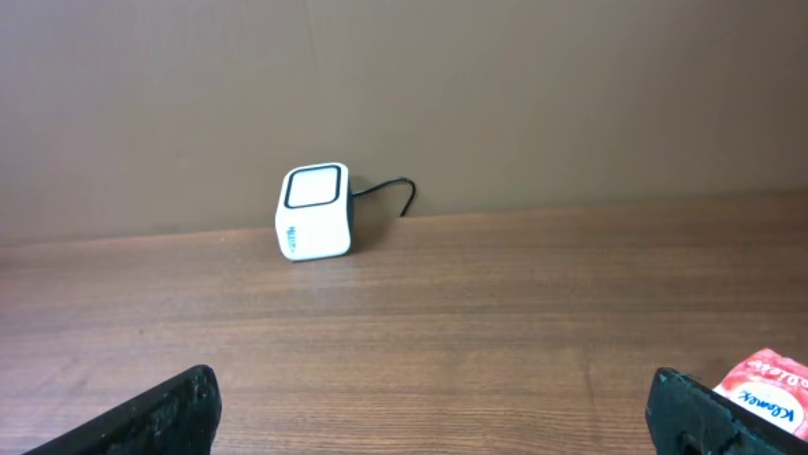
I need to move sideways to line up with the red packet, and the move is 8.0 inches to the right.
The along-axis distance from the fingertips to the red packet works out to 5.0 inches.
